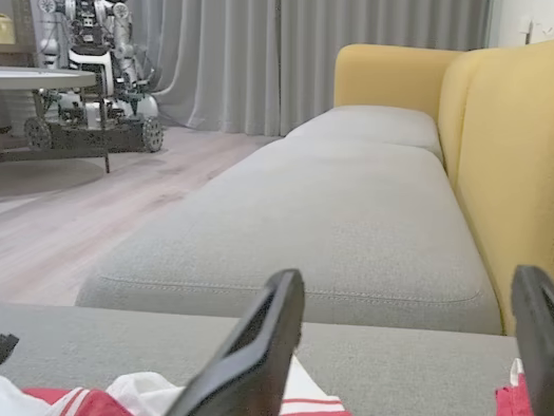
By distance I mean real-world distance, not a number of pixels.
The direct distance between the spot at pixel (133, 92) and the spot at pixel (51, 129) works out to 0.5 m.
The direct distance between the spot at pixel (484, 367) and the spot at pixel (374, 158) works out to 0.9 m.
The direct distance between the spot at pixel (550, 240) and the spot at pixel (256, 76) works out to 3.5 m.
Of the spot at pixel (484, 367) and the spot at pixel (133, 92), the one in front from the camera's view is the spot at pixel (484, 367).
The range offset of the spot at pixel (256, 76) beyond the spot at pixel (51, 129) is 0.8 m.
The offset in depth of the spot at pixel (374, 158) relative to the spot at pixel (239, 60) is -2.6 m.
